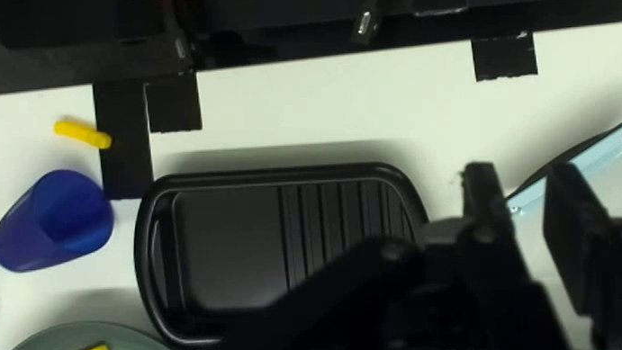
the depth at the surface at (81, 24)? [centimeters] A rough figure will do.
67
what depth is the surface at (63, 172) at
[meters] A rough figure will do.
0.62
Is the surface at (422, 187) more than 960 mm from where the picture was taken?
no
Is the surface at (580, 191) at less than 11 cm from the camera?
no
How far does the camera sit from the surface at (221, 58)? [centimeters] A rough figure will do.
66
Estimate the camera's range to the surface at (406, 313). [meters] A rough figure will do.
0.12
